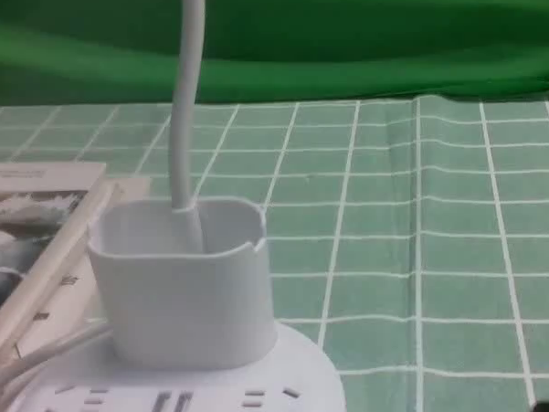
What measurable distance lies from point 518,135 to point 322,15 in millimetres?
186

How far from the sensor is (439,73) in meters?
0.667

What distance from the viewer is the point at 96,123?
69.0 cm

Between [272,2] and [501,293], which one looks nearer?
[501,293]

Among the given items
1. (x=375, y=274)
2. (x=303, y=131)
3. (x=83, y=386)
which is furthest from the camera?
(x=303, y=131)

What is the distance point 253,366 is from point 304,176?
0.232m

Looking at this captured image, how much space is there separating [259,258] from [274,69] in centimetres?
38.3

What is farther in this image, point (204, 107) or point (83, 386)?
point (204, 107)

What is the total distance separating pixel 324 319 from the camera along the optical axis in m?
0.416

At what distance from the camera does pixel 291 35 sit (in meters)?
0.670

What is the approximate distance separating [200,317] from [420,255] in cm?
17.4

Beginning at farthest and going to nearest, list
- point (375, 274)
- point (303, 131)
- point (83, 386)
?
point (303, 131) > point (375, 274) > point (83, 386)

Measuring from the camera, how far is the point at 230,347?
33.5 cm

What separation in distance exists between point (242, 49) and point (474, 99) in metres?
0.190

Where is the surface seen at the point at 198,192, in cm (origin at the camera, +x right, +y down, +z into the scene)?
(-4.9, -0.9, 53.8)

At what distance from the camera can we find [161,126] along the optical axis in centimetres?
68.3

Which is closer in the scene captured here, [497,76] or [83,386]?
[83,386]

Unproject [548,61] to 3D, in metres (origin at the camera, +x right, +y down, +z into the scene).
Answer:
(0.221, -0.117, 0.661)

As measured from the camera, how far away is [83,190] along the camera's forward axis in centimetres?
48.2

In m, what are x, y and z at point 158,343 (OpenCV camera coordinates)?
(-0.047, 0.055, 0.336)

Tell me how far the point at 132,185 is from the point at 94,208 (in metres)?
0.125

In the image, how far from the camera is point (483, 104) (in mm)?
621

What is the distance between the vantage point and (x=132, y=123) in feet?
2.257
